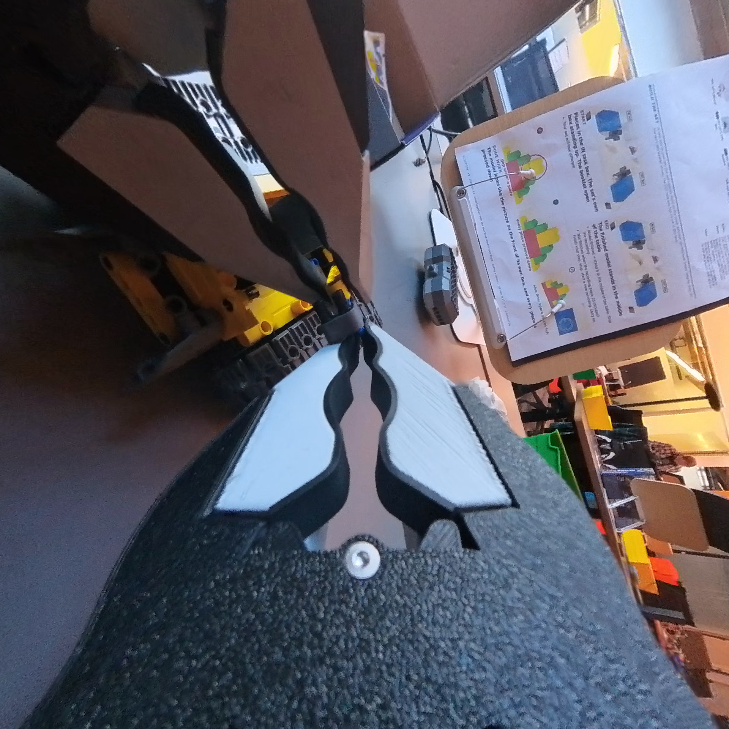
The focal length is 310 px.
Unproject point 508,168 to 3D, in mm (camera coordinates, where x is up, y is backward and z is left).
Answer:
(248, -386, -182)

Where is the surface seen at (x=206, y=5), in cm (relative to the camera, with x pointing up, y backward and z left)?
(8.8, -7.5, 3.9)

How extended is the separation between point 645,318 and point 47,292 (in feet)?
1.82

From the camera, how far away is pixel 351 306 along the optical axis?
11.9 centimetres

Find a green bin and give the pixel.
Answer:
(552, 461)

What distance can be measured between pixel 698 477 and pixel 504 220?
694.4 centimetres

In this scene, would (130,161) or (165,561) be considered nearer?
(165,561)

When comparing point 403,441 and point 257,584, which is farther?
point 403,441

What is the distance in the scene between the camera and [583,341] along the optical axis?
0.40m

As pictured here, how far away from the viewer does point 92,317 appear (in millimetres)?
132

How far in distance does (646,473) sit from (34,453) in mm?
2242

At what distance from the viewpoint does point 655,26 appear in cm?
409.3

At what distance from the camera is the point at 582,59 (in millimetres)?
4067

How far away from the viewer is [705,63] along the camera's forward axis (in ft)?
1.20

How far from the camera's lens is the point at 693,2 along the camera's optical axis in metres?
3.89

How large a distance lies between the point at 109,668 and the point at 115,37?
4.83 inches

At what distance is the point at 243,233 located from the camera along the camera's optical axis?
97 millimetres

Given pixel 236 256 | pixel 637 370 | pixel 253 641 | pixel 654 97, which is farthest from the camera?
pixel 637 370
